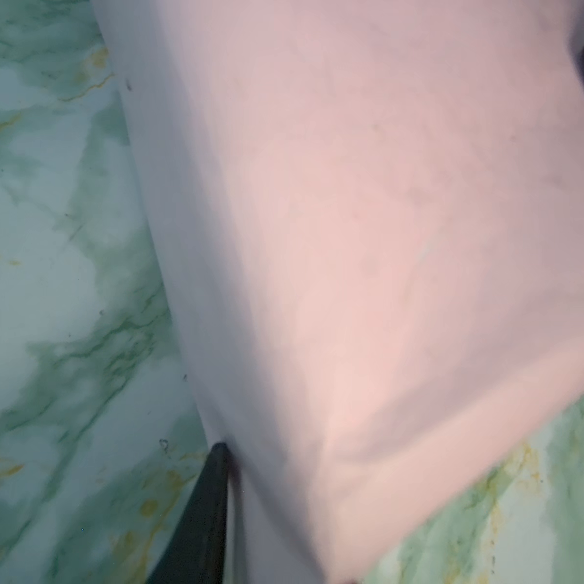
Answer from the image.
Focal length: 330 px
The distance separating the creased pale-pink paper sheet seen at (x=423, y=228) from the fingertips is eight centimetres.
